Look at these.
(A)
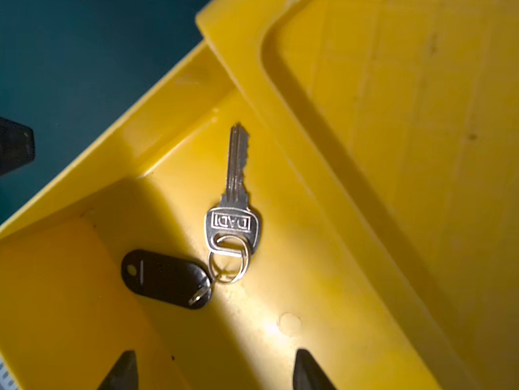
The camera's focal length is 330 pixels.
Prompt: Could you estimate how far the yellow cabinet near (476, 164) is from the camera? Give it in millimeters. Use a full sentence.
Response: Along the camera's viewing axis, the yellow cabinet near (476, 164) is 73 mm out.

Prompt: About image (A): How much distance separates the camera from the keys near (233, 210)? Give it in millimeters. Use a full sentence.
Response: Along the camera's viewing axis, the keys near (233, 210) are 145 mm out.

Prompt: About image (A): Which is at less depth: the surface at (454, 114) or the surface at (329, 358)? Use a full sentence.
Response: Weighing the surface at (454, 114) against the surface at (329, 358) for camera distance, the nearer is the surface at (454, 114).

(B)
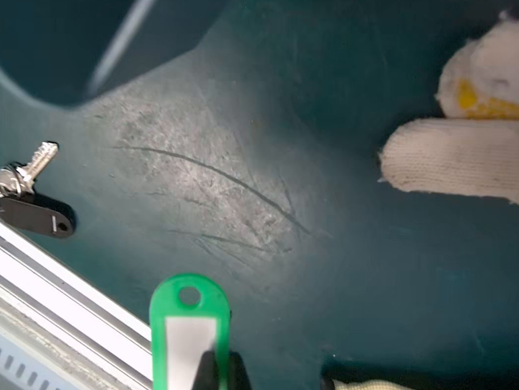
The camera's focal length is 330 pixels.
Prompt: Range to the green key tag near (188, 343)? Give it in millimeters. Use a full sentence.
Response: The camera's distance to the green key tag near (188, 343) comes out to 94 mm.

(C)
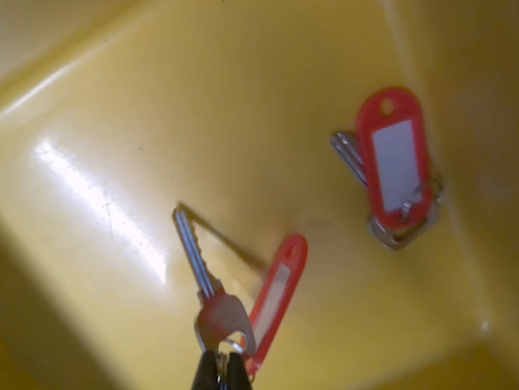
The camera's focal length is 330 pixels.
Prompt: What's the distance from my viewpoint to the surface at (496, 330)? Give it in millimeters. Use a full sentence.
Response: The camera sees the surface at (496, 330) at a depth of 163 mm.

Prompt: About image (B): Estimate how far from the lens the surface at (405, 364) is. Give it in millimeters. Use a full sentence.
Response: The scene depth at the surface at (405, 364) is 205 mm.

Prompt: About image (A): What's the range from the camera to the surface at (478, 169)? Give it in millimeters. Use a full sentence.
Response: From the lens, the surface at (478, 169) is about 73 mm away.

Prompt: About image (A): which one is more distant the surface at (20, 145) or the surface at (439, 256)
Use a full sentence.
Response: Measured from the camera, the farther of the surface at (20, 145) and the surface at (439, 256) is the surface at (20, 145).

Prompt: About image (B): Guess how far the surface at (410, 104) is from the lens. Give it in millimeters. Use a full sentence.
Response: The camera's distance to the surface at (410, 104) comes out to 158 mm.

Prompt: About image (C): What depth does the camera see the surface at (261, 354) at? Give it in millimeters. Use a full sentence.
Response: The surface at (261, 354) is at a depth of 125 mm.

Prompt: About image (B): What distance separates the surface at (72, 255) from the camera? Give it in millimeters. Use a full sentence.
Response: The photo places the surface at (72, 255) at a depth of 197 mm.

